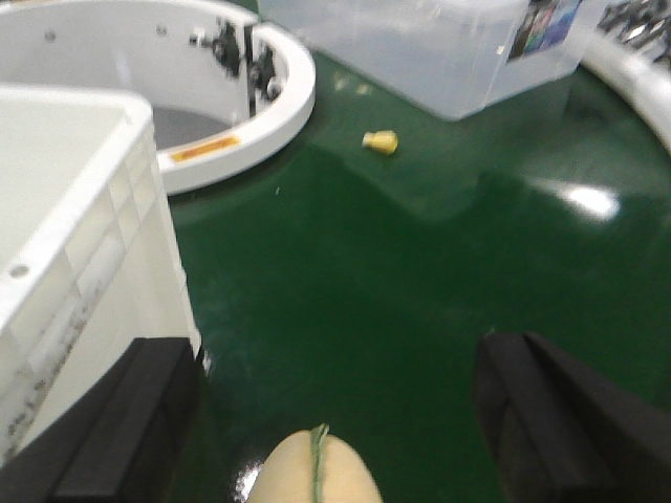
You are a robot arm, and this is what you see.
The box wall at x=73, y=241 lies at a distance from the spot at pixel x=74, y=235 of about 0.3 cm.
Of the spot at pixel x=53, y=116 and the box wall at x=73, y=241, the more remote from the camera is the spot at pixel x=53, y=116.
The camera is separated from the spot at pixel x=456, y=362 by 44.0 cm.
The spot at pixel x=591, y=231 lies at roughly 57.6 cm from the camera.
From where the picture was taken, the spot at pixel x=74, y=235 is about 22.7 cm away.
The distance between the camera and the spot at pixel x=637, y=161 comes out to 68.5 cm.
